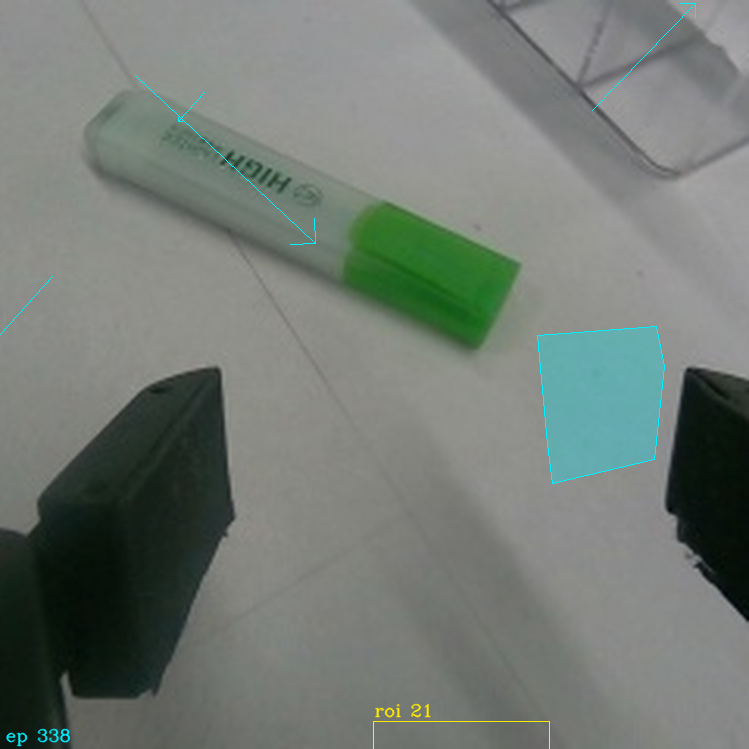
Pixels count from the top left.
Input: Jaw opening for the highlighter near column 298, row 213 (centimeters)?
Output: 2.4 centimeters
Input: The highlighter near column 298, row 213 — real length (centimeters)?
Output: 11.8 centimeters
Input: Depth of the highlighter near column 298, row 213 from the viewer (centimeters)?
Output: 17.2 centimeters
